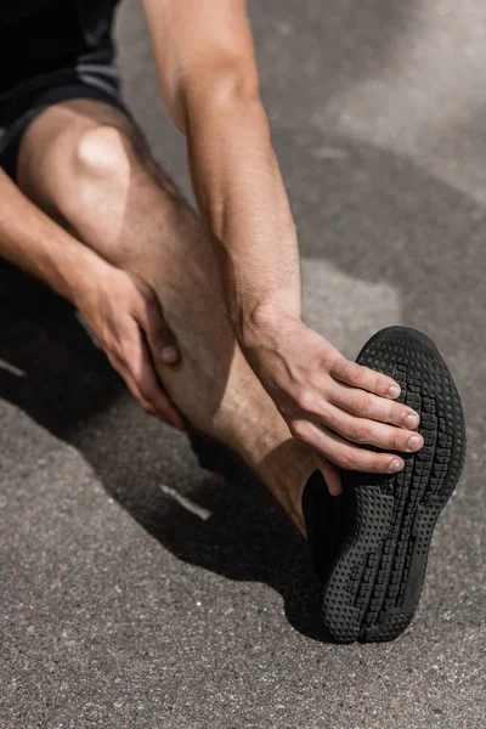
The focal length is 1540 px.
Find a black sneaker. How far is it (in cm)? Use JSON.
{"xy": [389, 502], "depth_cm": 136.4}
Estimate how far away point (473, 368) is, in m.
1.84
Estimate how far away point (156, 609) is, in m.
1.51
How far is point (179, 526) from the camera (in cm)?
160.7
